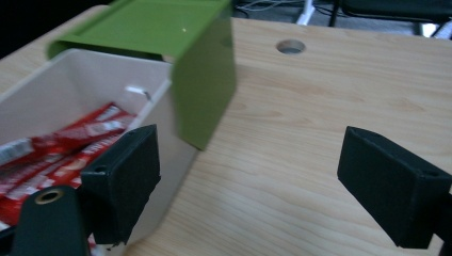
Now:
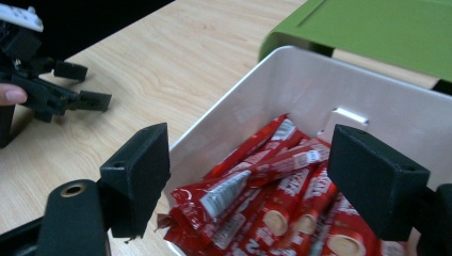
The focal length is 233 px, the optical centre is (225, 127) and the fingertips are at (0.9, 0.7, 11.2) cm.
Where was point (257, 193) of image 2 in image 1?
[65, 160]
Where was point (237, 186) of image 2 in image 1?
[15, 150]
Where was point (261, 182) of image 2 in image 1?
[59, 149]
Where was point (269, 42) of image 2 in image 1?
[56, 47]
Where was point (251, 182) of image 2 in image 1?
[42, 149]
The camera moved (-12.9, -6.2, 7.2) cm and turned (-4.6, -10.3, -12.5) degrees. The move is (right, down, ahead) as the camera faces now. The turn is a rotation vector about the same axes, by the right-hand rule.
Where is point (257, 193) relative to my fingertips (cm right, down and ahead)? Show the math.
Same point in image 1: (65, 160)
Lens distortion: small
Without the rotation = (65, 160) rotated by (4.6, 10.3, 12.5) degrees = (119, 111)
Parallax in x = 119 - 257 = -138 px
Pixels from centre = 119 - 225 = -106 px
Depth = (focal length * move right - pixels from centre * move ahead) / parallax = (233 * (-12.9) - (-106) * 7.2) / (-138) = (-3005.7 - (-763.2)) / (-138) = -2242.5 / (-138) = 16.2 cm
Right of the camera = (x - centre x) * depth / focal length = (257 - 225) * 16.2 / 233 = 2.2 cm
Down from the camera = (y - centre y) * depth / focal length = (193 - 127) * 16.2 / 233 = 4.6 cm
From the fingertips = (right, down, depth) - fingertips = (2.2, 4.6, 16.2) - (0.9, 0.7, 11.2) = (1.3, 3.9, 5.0) cm
Between the fingers? no
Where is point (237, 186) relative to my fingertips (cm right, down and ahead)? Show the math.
Same point in image 1: (15, 150)
Lens distortion: small
Without the rotation = (15, 150) rotated by (4.6, 10.3, 12.5) degrees = (82, 94)
Parallax in x = 82 - 237 = -155 px
Pixels from centre = 82 - 225 = -143 px
Depth = (focal length * move right - pixels from centre * move ahead) / parallax = (233 * (-12.9) - (-143) * 7.2) / (-155) = (-3005.7 - (-1029.6)) / (-155) = -1976.1 / (-155) = 12.7 cm
Right of the camera = (x - centre x) * depth / focal length = (237 - 225) * 12.7 / 233 = 0.7 cm
Down from the camera = (y - centre y) * depth / focal length = (186 - 127) * 12.7 / 233 = 3.2 cm
From the fingertips = (right, down, depth) - fingertips = (0.7, 3.2, 12.7) - (0.9, 0.7, 11.2) = (-0.2, 2.5, 1.5) cm
Between the fingers? no
